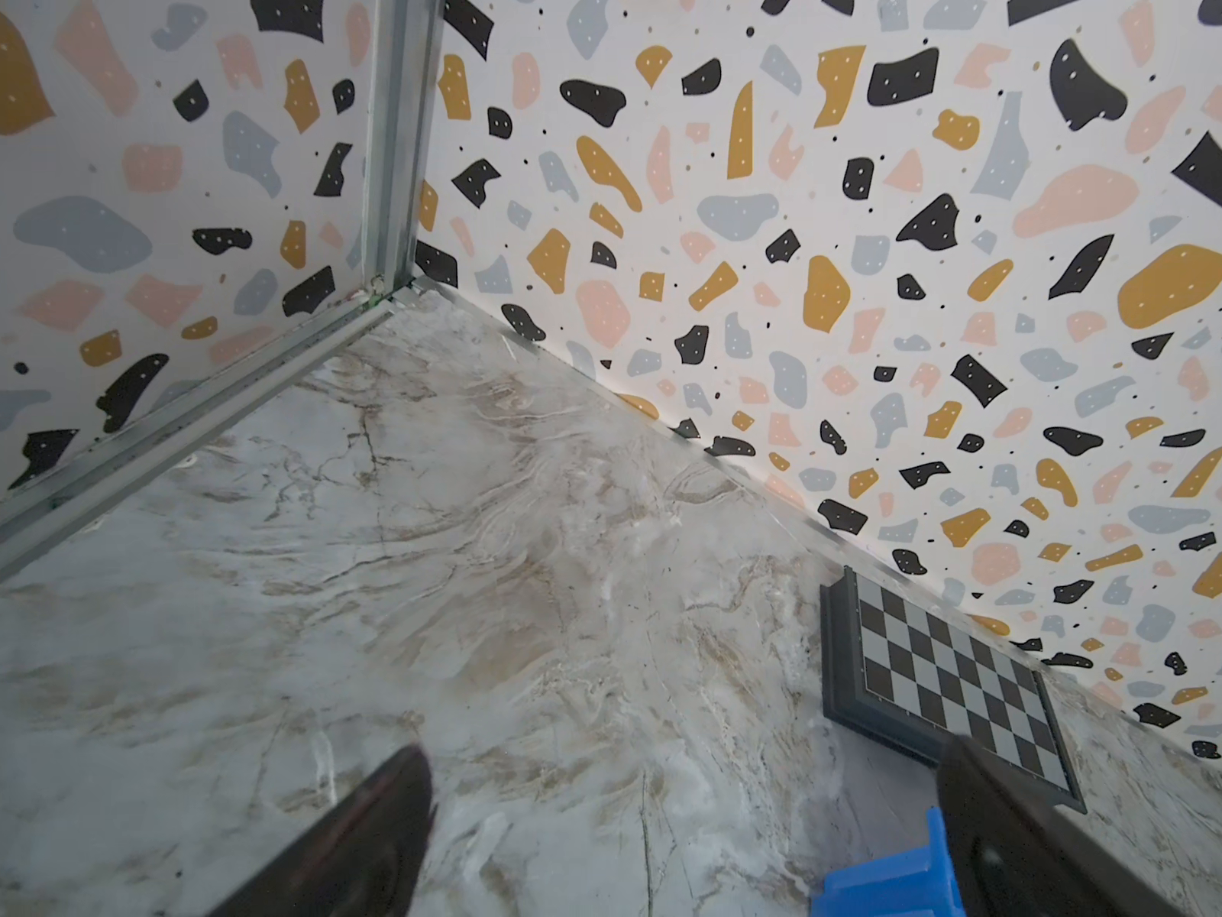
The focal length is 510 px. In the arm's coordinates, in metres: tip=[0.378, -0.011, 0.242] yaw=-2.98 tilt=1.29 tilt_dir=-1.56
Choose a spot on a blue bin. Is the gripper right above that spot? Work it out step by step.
Blue bin: pixel (907, 883)
Spot straight below the gripper: below the image
Offset right in the image: about 0.205 m
Offset up in the image: about 0.017 m
Image right, in the arm's axes = (cos(yaw), sin(yaw)) = (cos(-2.98), sin(-2.98)) = (-0.987, -0.161)
Image up, in the arm's axes = (-sin(yaw), cos(yaw)) = (0.161, -0.987)
Move = offset right * image right + offset up * image up = 0.205 * (-0.987, -0.161) + 0.017 * (0.161, -0.987) = (-0.200, -0.050) m
Goal = tip + move = (0.378, -0.011) + (-0.200, -0.050) = (0.178, -0.061) m
Length of the move = sqrt((-0.200)^2 + (-0.050)^2) = 0.206 m
Lined up (within 0.02 m)? 0.206 >= 0.02, so no
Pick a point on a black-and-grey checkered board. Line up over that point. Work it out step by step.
Black-and-grey checkered board: pixel (938, 673)
Spot straight below the gripper: below the image
Offset right in the image: about 0.355 m
Offset up in the image: about 0.174 m
Image right, in the arm's axes = (cos(yaw), sin(yaw)) = (cos(-2.98), sin(-2.98)) = (-0.987, -0.161)
Image up, in the arm's axes = (-sin(yaw), cos(yaw)) = (0.161, -0.987)
Move = offset right * image right + offset up * image up = 0.355 * (-0.987, -0.161) + 0.174 * (0.161, -0.987) = (-0.322, -0.229) m
Goal = tip + move = (0.378, -0.011) + (-0.322, -0.229) = (0.056, -0.240) m
Length of the move = sqrt((-0.322)^2 + (-0.229)^2) = 0.395 m
Lined up before moving (within 0.02 m)? 0.395 >= 0.02, so no
